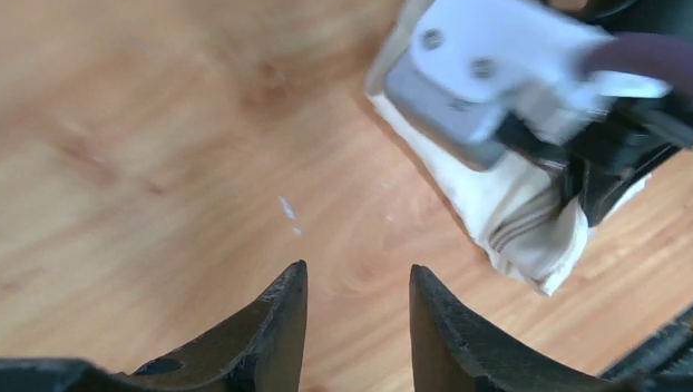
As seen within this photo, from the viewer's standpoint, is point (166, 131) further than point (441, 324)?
Yes

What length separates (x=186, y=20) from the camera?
22.5cm

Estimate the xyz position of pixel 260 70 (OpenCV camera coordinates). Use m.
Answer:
(-0.041, -0.060, 0.237)

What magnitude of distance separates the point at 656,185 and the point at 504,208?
120mm

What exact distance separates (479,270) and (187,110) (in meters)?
0.18

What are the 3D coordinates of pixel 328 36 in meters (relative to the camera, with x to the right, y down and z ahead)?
(-0.009, -0.079, 0.243)

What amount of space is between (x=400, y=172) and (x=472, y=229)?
0.06m

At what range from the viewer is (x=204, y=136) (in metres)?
0.23

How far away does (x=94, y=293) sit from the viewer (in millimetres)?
231

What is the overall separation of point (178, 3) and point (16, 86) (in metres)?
0.08

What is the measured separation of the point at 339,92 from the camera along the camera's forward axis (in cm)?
24.8

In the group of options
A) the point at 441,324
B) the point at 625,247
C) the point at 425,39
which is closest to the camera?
the point at 441,324

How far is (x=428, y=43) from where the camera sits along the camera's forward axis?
0.469 feet

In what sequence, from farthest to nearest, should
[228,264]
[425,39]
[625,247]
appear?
[625,247]
[228,264]
[425,39]

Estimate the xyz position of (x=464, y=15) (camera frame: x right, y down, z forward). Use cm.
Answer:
(3.4, -5.2, 14.0)

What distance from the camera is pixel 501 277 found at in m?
0.29

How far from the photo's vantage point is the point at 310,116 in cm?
24.6

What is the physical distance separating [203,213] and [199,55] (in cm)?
7.5

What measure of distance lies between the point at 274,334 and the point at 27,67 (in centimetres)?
19.1

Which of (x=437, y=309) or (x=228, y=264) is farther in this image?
(x=228, y=264)

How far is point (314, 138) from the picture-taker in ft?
0.82

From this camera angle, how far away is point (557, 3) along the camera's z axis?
274 mm

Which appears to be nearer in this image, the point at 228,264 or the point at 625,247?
the point at 228,264
